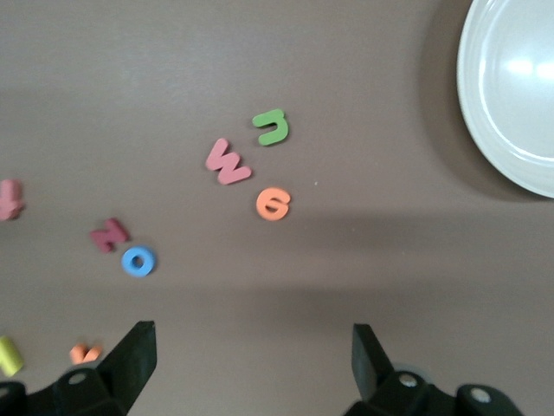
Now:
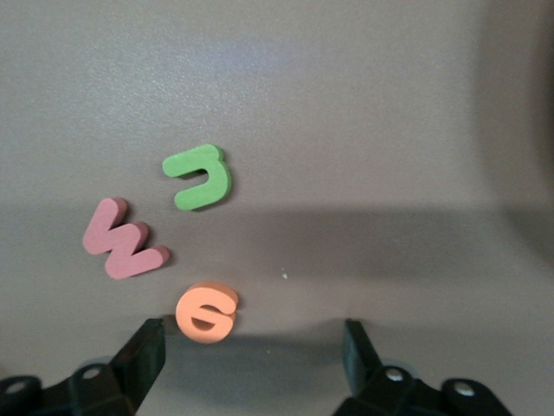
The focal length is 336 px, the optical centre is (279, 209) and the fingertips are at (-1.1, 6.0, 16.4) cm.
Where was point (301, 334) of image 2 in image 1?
[325, 215]
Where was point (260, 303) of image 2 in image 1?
[302, 199]
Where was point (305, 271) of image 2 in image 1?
[327, 181]
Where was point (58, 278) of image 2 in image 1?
[188, 185]
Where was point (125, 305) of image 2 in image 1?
[228, 199]
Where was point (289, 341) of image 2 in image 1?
[318, 219]
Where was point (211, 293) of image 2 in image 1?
[276, 191]
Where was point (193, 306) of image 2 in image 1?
[266, 198]
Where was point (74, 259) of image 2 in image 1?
[199, 173]
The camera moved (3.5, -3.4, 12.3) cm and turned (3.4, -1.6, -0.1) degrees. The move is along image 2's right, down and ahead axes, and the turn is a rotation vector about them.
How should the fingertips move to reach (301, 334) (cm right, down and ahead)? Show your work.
Match in image 1: (325, 215)
Lens distortion: small
Corrected for the turn = (325, 215) rotated by (-3.4, 1.6, 0.1) degrees = (335, 235)
Parallax in y = 235 - 334 = -99 px
Pixels from centre = 235 - 209 = 26 px
Depth = (focal length * move down - pixels from centre * move ahead) / parallax = (336 * (-3.4) - 26 * 12.3) / (-99) = (-1142.4 - 319.8) / (-99) = -1462.2 / (-99) = 14.8 cm
Right of the camera = (x - centre x) * depth / focal length = (301 - 279) * 14.8 / 336 = 1.0 cm
Down from the camera = (y - centre y) * depth / focal length = (334 - 209) * 14.8 / 336 = 5.5 cm
From the fingertips = (right, down, depth) - fingertips = (1.0, 5.5, 14.8) - (-1.1, 6.0, 16.4) = (2.1, -0.5, -1.6) cm
Would the fingertips close on that exact spot? maybe
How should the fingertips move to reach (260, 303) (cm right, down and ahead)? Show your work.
Match in image 1: (302, 199)
Lens distortion: small
Corrected for the turn = (302, 199) rotated by (-3.4, 1.6, 0.1) degrees = (311, 219)
Parallax in y = 219 - 303 = -84 px
Pixels from centre = 219 - 209 = 10 px
Depth = (focal length * move down - pixels from centre * move ahead) / parallax = (336 * (-3.4) - 10 * 12.3) / (-84) = (-1142.4 - 123) / (-84) = -1265.4 / (-84) = 15.1 cm
Right of the camera = (x - centre x) * depth / focal length = (260 - 279) * 15.1 / 336 = -0.9 cm
Down from the camera = (y - centre y) * depth / focal length = (303 - 209) * 15.1 / 336 = 4.2 cm
From the fingertips = (right, down, depth) - fingertips = (-0.9, 4.2, 15.1) - (-1.1, 6.0, 16.4) = (0.2, -1.8, -1.3) cm
Would the fingertips close on that exact spot? no
